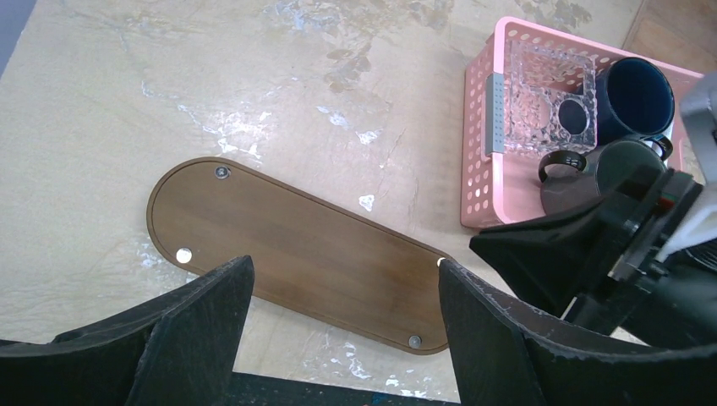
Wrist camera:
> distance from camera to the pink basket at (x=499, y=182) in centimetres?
Approx. 32.4 cm.
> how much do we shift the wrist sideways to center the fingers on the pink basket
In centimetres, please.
Right 12.8 cm.
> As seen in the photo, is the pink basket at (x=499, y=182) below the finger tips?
No.
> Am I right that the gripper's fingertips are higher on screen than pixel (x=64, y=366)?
Yes.
